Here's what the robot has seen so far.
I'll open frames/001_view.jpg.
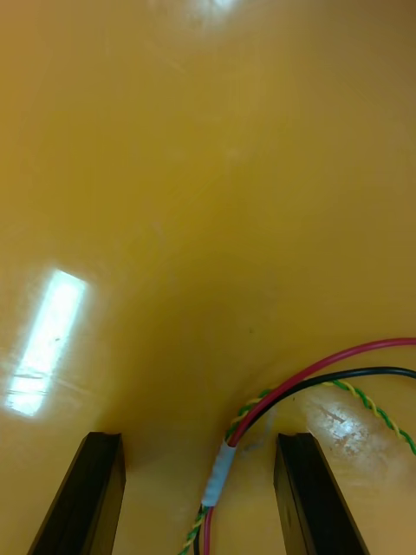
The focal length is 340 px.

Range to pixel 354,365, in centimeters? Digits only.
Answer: 9.6
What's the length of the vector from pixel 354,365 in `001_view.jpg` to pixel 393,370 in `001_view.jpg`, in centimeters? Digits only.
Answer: 1.1
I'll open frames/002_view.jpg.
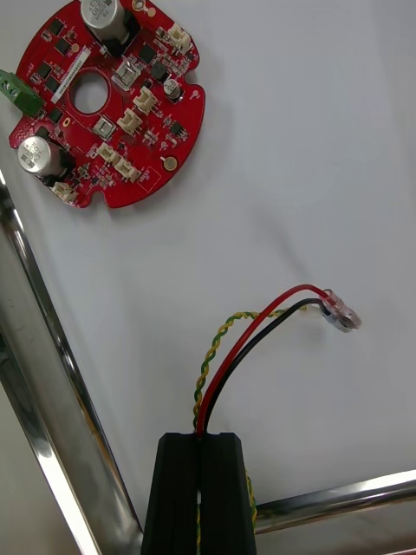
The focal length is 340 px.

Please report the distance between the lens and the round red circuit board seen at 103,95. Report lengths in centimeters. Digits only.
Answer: 15.5
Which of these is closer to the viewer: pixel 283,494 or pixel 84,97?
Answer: pixel 84,97
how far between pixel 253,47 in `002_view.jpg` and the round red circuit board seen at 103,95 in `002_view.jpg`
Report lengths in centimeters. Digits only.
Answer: 7.1
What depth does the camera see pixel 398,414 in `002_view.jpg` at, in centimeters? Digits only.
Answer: 18.3
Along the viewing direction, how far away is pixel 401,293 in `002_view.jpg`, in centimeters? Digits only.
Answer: 17.0
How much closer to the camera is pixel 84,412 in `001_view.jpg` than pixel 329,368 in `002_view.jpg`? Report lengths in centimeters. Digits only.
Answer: 7.8
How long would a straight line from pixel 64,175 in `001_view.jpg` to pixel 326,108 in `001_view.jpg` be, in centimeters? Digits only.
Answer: 6.4
